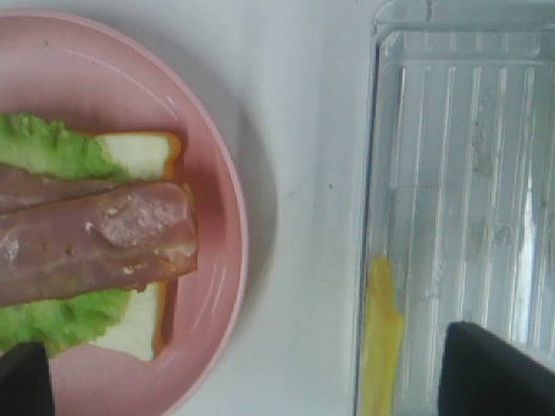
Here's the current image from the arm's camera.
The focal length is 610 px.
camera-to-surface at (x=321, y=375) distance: 30 cm.
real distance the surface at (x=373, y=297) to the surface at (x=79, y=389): 16 cm.
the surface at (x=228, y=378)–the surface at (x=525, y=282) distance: 15 cm.
